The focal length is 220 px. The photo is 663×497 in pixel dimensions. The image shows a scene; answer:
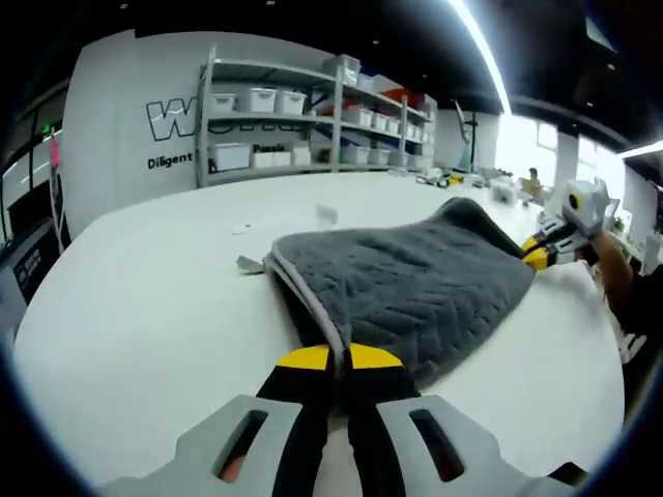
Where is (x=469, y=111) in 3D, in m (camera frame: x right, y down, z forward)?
(3.362, -3.402, 3.940)

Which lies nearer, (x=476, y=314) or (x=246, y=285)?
(x=476, y=314)

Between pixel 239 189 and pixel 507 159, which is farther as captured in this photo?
pixel 507 159

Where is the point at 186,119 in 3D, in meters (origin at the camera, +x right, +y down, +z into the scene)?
(-1.595, -1.376, 1.663)

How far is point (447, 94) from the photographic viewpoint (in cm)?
360.0

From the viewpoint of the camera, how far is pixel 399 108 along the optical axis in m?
3.03

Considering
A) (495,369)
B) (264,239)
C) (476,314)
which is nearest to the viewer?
(495,369)

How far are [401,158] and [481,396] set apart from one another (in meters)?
3.76

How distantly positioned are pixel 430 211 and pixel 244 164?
2089 millimetres

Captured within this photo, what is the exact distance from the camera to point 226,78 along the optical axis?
1.63 m

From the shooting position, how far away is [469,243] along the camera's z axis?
0.25 metres

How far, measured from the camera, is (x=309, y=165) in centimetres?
238.7

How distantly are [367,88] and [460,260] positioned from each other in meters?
3.19

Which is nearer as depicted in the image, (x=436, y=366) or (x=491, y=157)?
(x=436, y=366)

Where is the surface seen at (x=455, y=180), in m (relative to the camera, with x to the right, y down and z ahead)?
(0.596, -0.332, 0.941)

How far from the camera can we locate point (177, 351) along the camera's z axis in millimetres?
118

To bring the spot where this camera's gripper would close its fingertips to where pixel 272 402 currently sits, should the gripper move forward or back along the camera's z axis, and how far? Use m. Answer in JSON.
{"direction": "back", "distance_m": 0.065}

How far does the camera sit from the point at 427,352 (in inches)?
4.65

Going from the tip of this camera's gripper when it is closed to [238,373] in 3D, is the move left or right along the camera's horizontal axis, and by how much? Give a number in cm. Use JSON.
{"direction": "left", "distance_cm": 6.0}

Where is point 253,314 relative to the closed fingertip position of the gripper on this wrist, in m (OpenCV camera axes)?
(-0.066, 0.005, 0.045)

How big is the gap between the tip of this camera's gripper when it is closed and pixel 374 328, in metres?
0.03

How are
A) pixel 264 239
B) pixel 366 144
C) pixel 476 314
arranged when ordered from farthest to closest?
pixel 366 144 > pixel 264 239 > pixel 476 314

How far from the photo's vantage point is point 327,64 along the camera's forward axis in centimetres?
218.5

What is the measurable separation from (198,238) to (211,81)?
8.195ft

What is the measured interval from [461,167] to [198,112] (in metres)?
2.80

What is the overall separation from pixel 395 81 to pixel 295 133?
2.68 metres

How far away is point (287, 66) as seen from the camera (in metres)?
1.62
